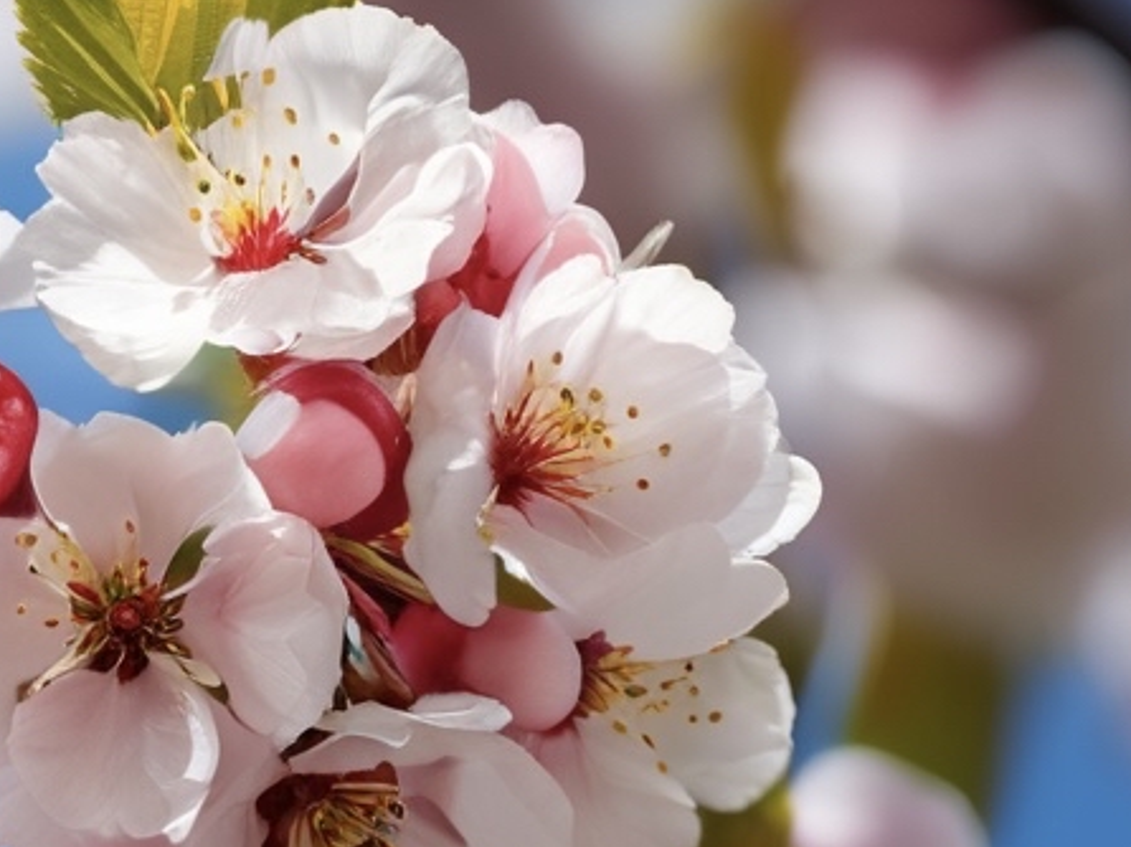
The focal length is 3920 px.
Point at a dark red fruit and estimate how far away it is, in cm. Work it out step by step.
Location: (336, 450)
Opposite edges: (305, 361), (368, 536)
Span in the image = √((368 - 305)² + (536 - 361)²) = 186 px
Physical span ≈ 1.1 cm
Depth = focal length · physical span / span in the image = 3920 · 1.1 / 186 = 23.2 cm
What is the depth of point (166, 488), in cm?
23.7
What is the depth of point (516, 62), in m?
0.50
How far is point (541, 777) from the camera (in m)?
0.24
